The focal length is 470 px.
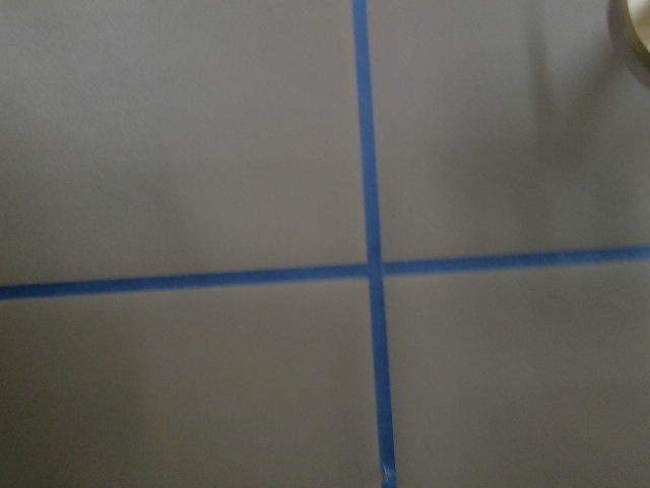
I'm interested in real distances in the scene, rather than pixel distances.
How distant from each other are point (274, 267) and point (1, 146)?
219 millimetres

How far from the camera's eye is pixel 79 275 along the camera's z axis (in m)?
0.339

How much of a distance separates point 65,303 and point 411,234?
9.89 inches

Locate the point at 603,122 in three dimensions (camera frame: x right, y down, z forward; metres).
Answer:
(0.187, -0.083, 0.317)

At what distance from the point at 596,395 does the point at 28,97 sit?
450 mm

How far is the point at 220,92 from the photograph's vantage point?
33.4 cm

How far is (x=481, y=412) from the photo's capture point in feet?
1.050

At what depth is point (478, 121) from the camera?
1.056 ft

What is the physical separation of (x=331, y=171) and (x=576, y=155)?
0.542ft

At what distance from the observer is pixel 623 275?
31.5 cm

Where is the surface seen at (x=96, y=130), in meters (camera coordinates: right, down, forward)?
(-0.164, -0.083, 0.339)

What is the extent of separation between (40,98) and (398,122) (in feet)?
0.850

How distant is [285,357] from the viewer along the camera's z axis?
0.329 m

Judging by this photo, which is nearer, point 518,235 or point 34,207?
point 518,235

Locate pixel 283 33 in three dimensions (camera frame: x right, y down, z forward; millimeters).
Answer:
(-29, -150, 332)

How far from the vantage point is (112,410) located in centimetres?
33.6

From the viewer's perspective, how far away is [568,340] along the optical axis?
31.7cm

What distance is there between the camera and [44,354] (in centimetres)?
33.9

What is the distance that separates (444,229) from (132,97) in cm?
23.9
